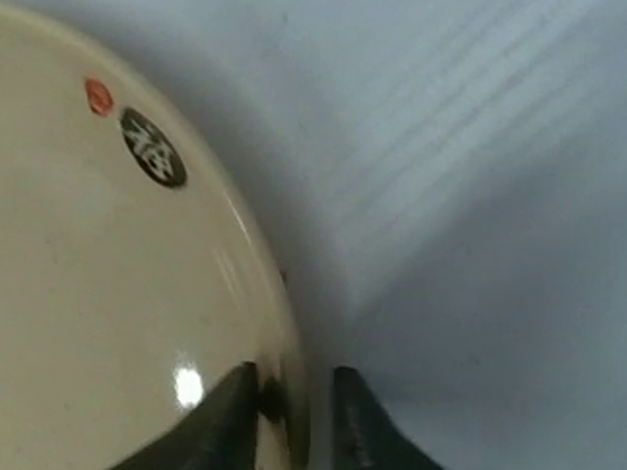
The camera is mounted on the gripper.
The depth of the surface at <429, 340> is 142 mm.
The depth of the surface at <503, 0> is 126 mm.
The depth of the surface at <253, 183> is 147 mm.
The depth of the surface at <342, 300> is 147 mm.
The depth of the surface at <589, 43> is 123 mm.
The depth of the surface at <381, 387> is 148 mm.
